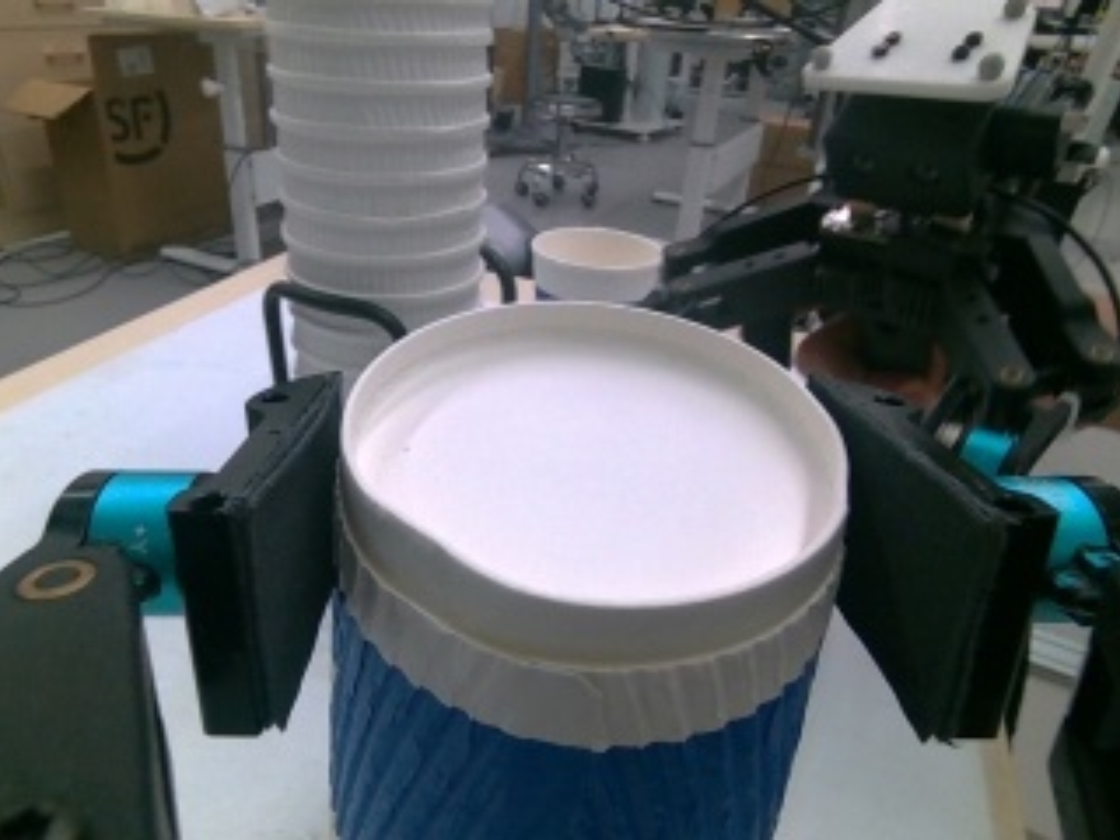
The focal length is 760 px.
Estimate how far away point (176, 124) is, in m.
2.390
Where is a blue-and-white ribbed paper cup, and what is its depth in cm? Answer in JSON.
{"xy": [593, 470], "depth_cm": 9.2}
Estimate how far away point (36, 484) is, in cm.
38.0
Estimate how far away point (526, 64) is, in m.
4.049
